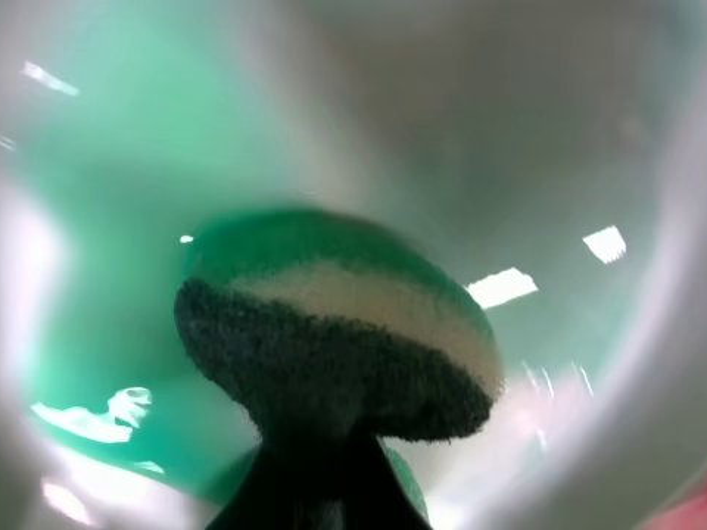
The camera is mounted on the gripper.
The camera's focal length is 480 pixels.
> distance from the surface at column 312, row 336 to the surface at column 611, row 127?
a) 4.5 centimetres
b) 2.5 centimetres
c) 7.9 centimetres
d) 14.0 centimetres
c
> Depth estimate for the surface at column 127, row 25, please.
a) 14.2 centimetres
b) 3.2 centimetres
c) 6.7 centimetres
c
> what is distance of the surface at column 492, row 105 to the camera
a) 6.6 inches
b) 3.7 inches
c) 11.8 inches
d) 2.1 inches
b
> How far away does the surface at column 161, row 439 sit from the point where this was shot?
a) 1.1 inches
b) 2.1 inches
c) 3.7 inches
c
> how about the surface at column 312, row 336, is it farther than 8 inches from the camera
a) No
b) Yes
a
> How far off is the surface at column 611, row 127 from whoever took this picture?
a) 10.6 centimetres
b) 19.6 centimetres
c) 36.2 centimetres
a
